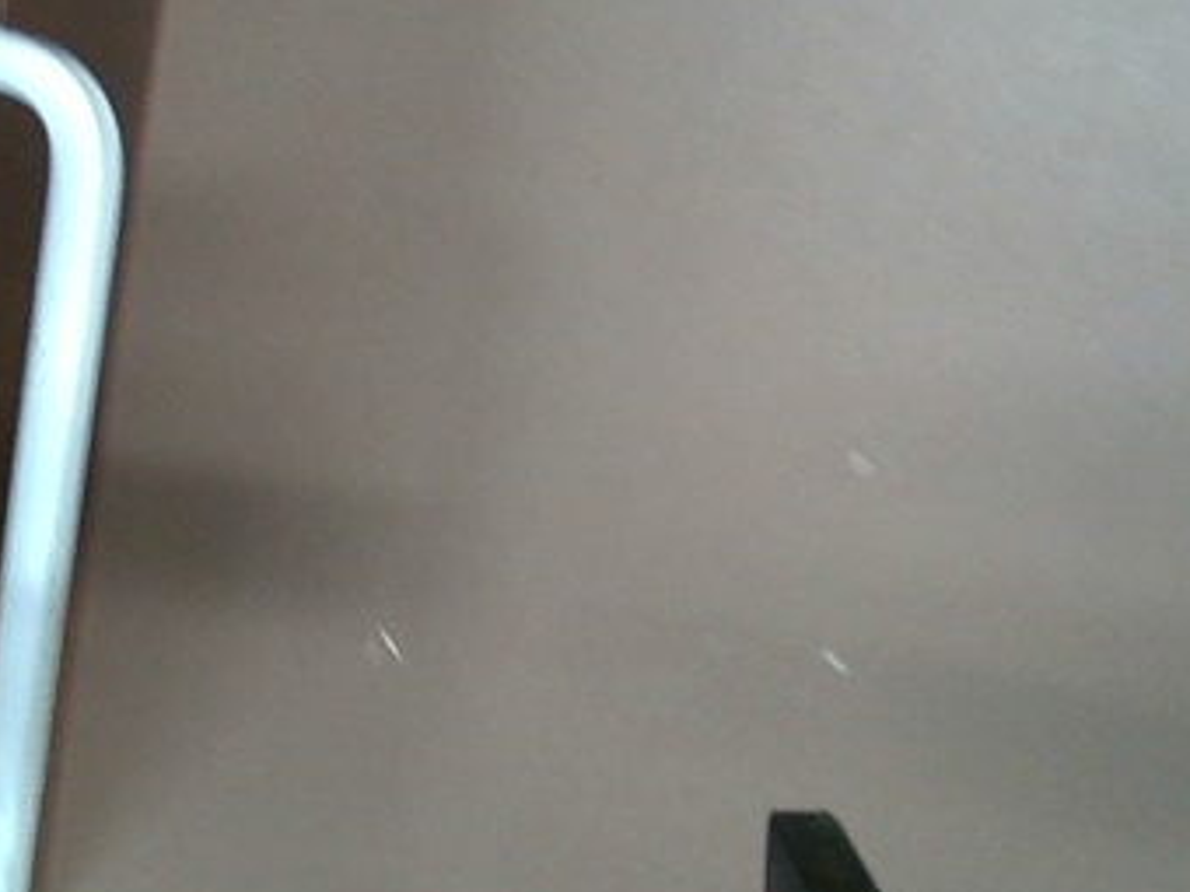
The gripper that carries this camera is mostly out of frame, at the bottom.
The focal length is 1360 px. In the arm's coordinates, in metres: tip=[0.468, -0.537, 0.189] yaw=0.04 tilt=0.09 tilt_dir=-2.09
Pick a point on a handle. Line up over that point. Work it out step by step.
Handle: pixel (50, 501)
Going straight down, the gripper lands at: (448, 482)
Error right in the picture ≈ -0.052 m
Error up in the picture ≈ 0.037 m
Picture right, in the arm's axes = (cos(yaw), sin(yaw)) = (cos(0.04), sin(0.04)) = (0.999, 0.040)
Picture up, in the arm's axes = (-sin(yaw), cos(yaw)) = (-0.040, 0.999)
Move = error right · picture right + error up · picture up = -0.052 · (0.999, 0.040) + 0.037 · (-0.040, 0.999) = (-0.053, 0.035) m
Target = tip + move = (0.468, -0.537) + (-0.053, 0.035) = (0.415, -0.502) m
Distance to move = √((-0.053)² + 0.035²) = 0.064 m
Lined up already (within 0.02 m)? 0.064 ≥ 0.02, so no
